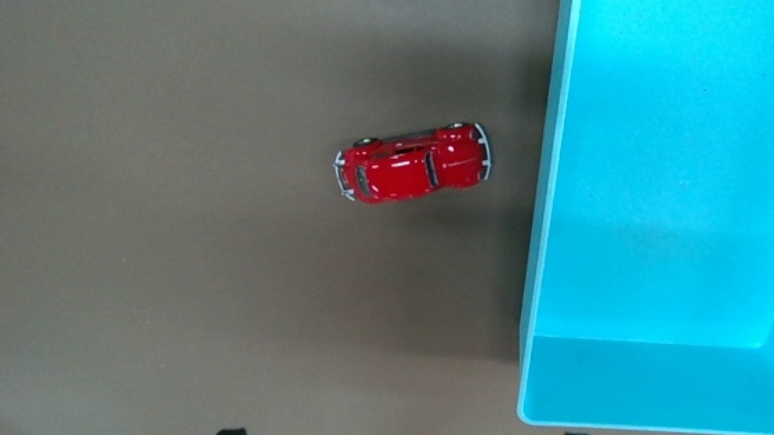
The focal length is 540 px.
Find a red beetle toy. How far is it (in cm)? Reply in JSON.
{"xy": [412, 166], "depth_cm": 38.0}
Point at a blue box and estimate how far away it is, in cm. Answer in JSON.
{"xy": [664, 381], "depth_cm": 43.3}
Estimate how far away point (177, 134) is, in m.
0.410
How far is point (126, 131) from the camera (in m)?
0.410
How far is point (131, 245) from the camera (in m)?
0.454
